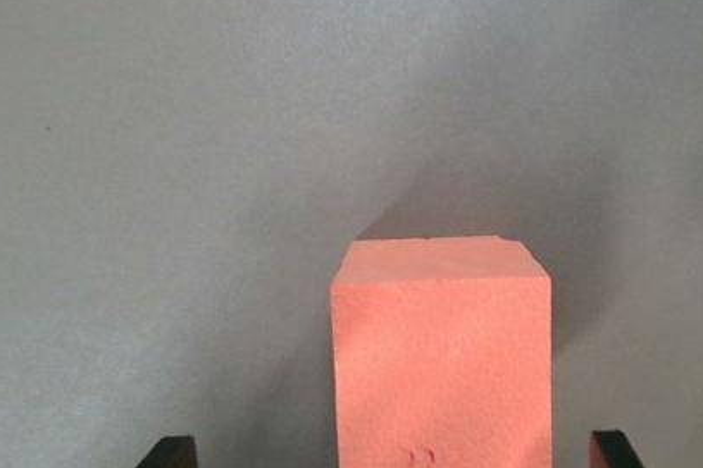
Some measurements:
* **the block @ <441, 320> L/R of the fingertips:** right
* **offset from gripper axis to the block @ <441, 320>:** 0.5 inches to the right, 1.0 inches up
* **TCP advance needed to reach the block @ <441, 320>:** 0.8 inches
